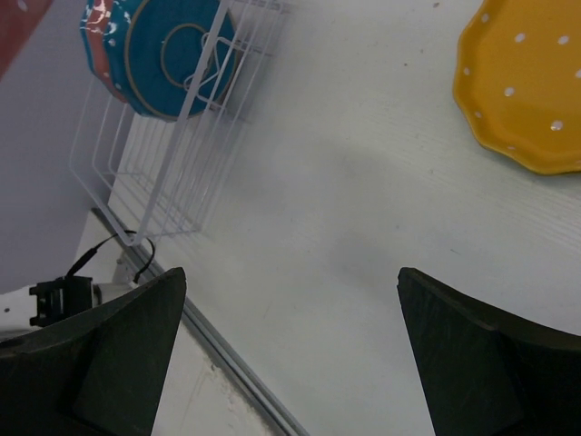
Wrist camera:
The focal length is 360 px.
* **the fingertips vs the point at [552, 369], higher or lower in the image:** higher
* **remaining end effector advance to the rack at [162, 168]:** 291 mm
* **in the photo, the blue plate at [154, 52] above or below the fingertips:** above
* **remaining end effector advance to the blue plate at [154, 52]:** 362 mm
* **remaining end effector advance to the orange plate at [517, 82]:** 196 mm
